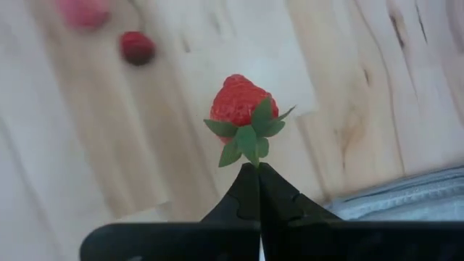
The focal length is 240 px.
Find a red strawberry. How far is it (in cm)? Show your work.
Location: (138, 46)
Edges: (120, 48), (154, 48)
Size in the image = 154 − 120 = 34 px
Actual size ≈ 2.2 cm
Depth = focal length × actual size / size in the image = 240 × 2.2 / 34 = 15.5 cm
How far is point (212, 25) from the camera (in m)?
0.175
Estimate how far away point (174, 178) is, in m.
0.177
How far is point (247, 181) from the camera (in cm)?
8.4
